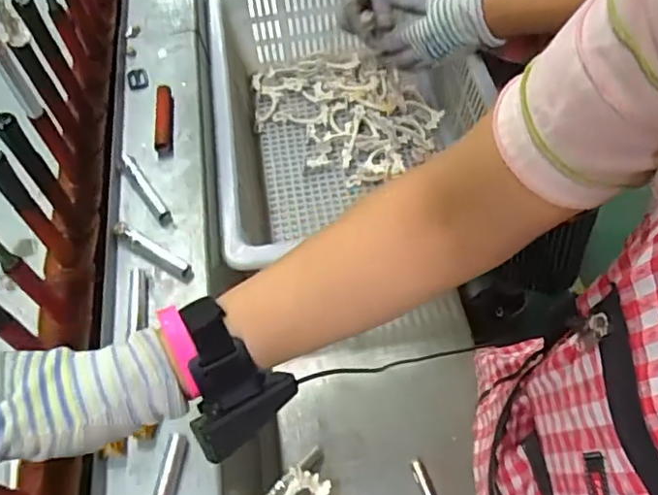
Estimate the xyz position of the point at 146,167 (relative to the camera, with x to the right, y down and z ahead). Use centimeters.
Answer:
(-19.1, -8.4, 62.8)

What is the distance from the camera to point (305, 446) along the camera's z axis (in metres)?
0.65

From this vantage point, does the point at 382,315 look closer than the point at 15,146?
Yes

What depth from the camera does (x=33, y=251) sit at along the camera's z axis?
59.2 centimetres

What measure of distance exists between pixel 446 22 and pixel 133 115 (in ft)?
1.22

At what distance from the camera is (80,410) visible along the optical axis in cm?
32.6

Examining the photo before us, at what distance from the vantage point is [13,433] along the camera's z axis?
1.022ft

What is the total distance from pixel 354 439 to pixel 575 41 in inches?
19.74

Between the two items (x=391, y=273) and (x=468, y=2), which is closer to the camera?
(x=391, y=273)

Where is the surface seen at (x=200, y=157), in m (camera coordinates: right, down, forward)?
(-0.138, -0.097, 0.639)

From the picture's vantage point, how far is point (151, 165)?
24.83 inches

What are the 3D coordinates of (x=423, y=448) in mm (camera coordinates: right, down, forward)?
(105, 220, 650)

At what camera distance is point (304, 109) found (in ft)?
2.97

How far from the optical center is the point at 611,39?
249 millimetres

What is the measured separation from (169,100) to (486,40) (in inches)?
14.61

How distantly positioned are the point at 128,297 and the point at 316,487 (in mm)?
257

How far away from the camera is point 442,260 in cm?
36.8

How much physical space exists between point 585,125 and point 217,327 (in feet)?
0.75

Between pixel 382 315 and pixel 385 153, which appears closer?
pixel 382 315

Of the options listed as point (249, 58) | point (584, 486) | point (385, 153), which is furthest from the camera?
point (249, 58)

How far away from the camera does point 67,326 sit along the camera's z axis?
0.53 metres

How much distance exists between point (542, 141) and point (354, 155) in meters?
0.57

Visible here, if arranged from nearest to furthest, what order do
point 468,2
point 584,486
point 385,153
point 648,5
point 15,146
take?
point 648,5 < point 584,486 < point 15,146 < point 468,2 < point 385,153
